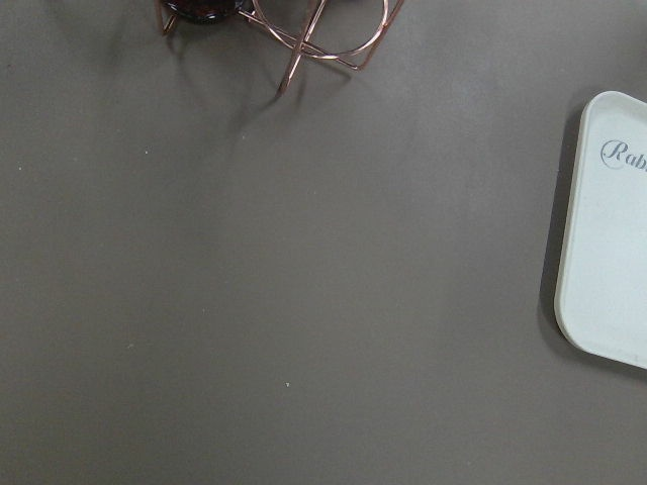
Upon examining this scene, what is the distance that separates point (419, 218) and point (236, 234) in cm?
13.4

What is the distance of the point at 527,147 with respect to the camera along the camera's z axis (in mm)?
380

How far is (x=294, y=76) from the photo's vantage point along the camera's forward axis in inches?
13.41

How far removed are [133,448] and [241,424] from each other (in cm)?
6.4

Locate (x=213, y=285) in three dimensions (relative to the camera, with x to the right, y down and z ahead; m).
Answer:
(-0.071, 0.026, 0.305)

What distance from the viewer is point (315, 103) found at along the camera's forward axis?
0.341 metres

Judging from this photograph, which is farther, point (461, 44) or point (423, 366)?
point (461, 44)

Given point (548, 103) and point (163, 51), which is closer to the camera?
point (163, 51)

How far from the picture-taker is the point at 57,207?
0.949ft

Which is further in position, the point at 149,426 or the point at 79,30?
the point at 79,30

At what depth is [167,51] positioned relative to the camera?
32.0 centimetres

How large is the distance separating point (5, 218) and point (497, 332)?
0.337 meters

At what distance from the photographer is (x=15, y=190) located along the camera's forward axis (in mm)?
285

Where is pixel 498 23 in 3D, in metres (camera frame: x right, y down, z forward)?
(0.146, -0.185, 0.392)

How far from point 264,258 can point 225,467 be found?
133mm

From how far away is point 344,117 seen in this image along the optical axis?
0.345m

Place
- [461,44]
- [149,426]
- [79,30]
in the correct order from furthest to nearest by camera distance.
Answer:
[461,44]
[79,30]
[149,426]

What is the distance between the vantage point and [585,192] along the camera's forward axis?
385 mm

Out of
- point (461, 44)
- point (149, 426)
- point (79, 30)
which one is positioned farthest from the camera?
point (461, 44)

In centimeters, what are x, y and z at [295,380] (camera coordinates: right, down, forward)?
(-1.9, 8.9, 30.8)

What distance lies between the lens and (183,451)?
28.6 centimetres

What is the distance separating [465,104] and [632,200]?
0.550 ft

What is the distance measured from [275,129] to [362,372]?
0.179 meters
